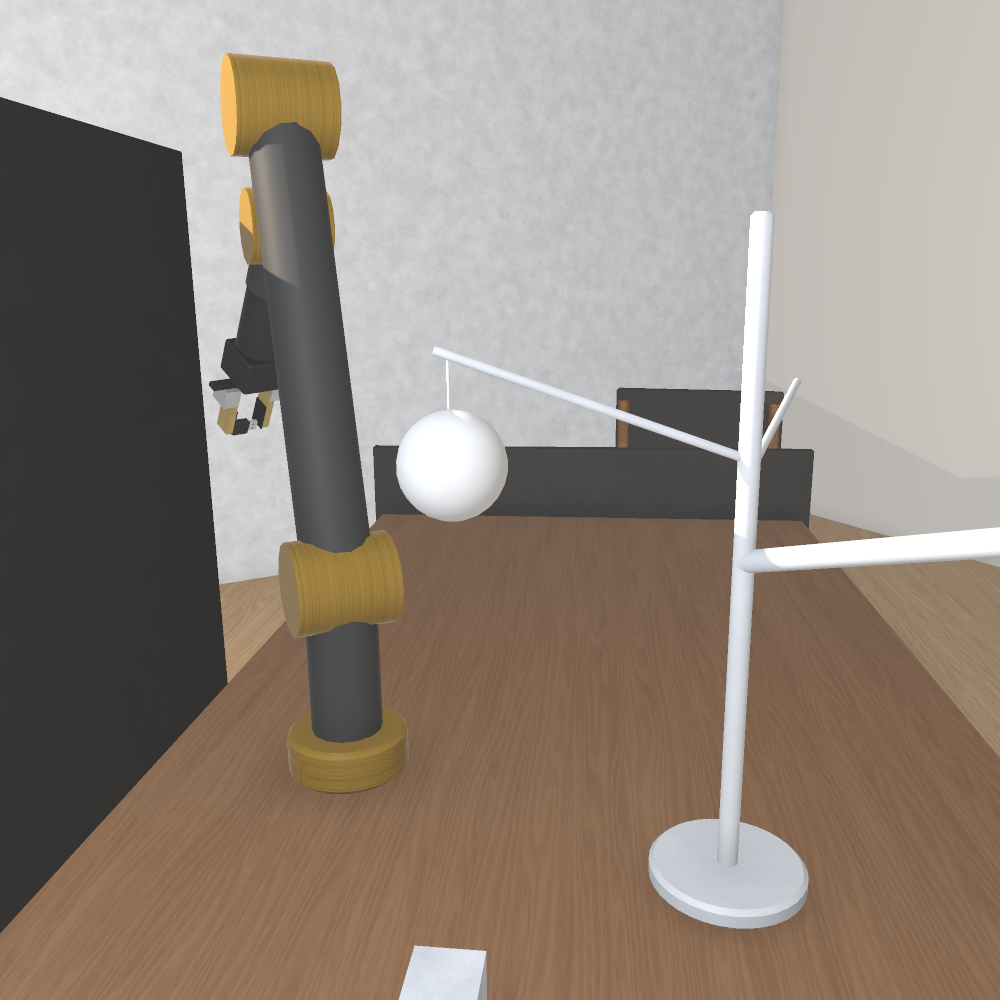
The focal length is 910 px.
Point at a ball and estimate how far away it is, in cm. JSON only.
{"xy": [451, 465], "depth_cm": 50.0}
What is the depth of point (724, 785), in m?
0.583
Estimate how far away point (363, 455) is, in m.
3.693
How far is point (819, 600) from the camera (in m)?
1.119
